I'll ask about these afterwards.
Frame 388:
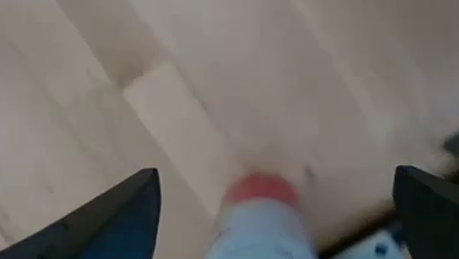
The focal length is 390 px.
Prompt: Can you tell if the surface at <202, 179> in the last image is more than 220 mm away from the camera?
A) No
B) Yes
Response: B

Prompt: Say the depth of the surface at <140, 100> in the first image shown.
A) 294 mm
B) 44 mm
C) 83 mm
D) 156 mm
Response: A

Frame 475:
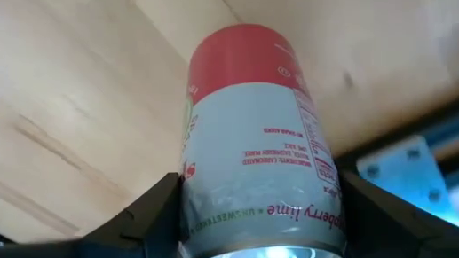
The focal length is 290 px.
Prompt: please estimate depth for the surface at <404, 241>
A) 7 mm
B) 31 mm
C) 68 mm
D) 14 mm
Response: C

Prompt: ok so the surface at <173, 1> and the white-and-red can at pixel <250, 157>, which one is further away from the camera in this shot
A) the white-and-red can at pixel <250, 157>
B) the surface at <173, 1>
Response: B

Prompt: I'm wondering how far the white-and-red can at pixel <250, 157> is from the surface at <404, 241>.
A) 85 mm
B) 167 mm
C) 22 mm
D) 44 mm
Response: D

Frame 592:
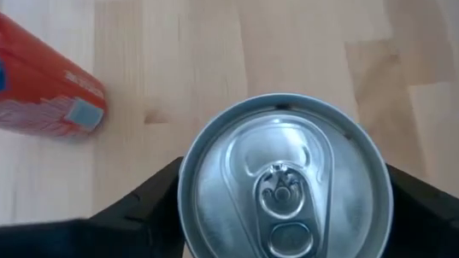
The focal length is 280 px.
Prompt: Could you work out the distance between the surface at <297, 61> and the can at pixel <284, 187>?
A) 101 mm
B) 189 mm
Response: B

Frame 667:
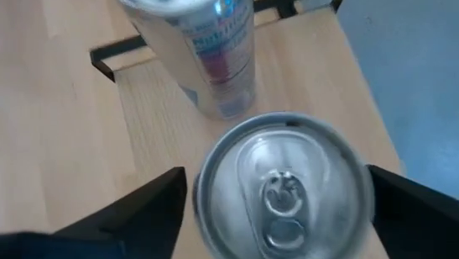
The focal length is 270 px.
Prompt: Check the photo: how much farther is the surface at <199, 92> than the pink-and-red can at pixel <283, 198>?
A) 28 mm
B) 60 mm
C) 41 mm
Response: B

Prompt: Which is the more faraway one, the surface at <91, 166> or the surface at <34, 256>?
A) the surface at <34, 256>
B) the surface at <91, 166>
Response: B

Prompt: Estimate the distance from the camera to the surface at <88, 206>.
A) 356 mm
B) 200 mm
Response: A

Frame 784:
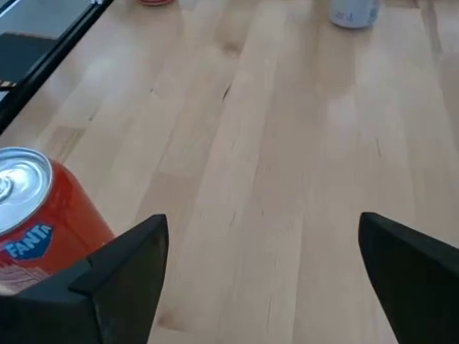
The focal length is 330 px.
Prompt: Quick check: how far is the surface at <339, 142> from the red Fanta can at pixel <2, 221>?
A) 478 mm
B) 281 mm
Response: B

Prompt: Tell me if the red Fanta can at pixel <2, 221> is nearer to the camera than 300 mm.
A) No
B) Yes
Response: B

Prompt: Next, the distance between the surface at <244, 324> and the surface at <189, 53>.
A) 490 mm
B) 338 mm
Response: B

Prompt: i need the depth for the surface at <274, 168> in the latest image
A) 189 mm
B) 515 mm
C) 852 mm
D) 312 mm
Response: D

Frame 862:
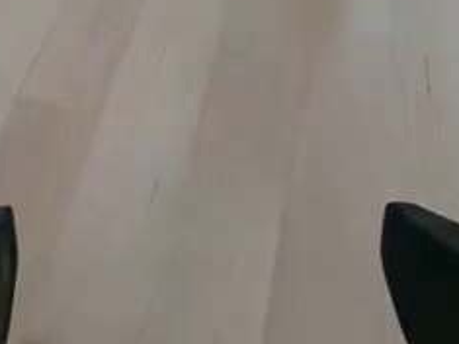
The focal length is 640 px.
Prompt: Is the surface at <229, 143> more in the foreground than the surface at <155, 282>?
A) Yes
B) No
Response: B

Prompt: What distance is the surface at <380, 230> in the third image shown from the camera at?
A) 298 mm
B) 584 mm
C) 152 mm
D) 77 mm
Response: D

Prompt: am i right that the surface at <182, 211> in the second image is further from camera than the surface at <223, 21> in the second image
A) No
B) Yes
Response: A

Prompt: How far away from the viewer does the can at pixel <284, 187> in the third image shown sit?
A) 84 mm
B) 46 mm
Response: A

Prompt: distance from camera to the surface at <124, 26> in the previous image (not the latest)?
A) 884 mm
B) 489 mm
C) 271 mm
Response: B

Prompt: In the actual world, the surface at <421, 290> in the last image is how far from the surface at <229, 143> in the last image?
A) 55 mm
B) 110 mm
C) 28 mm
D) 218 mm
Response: D

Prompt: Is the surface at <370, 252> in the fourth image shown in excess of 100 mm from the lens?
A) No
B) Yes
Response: B

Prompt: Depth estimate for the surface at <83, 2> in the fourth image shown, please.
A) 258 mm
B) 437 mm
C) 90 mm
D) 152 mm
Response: B

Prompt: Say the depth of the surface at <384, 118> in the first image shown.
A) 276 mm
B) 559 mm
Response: A

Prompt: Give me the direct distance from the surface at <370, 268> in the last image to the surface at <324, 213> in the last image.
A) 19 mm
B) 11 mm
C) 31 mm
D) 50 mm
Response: C

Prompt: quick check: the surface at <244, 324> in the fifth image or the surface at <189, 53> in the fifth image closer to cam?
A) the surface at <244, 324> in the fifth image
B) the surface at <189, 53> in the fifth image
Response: A

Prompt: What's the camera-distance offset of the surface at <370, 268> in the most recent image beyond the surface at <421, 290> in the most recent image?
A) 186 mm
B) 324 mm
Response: A

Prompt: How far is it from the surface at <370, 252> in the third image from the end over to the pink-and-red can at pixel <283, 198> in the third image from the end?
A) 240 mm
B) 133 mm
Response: B

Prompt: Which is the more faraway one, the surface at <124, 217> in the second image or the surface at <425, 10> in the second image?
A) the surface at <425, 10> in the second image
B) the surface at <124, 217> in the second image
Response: A

